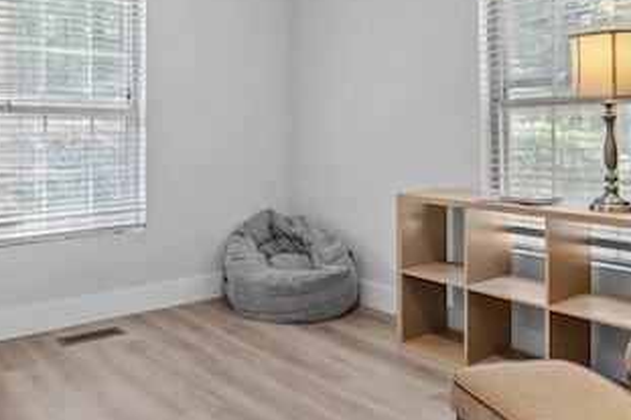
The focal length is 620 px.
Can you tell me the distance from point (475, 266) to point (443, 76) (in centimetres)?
108

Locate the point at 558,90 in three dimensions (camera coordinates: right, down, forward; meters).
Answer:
(1.16, -0.59, 3.11)

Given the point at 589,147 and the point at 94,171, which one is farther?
the point at 94,171

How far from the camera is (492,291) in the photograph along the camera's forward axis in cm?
301

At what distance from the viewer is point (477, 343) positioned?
3.14 m

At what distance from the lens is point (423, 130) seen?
3.65m

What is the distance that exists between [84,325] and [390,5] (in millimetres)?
2631

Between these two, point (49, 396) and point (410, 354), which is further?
point (410, 354)

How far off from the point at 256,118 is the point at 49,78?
59.0 inches

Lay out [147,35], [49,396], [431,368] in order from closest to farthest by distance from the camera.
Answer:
[49,396] → [431,368] → [147,35]

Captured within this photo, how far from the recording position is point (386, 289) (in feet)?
13.1

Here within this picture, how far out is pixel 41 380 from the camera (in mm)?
2799

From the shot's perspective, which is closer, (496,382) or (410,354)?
(496,382)

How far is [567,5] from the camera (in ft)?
9.92

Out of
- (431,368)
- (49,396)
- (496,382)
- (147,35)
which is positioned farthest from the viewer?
(147,35)

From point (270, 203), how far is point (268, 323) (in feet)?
3.50

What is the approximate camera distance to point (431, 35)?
354cm

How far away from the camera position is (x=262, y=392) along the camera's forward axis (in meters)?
2.77

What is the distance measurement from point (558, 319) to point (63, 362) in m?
2.28

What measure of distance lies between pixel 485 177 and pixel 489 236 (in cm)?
34

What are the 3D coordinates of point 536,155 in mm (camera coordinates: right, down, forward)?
(1088, -287, 3240)

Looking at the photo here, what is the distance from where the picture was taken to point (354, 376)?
117 inches

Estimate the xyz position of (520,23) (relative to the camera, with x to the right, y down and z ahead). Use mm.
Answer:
(1029, -957, 3213)
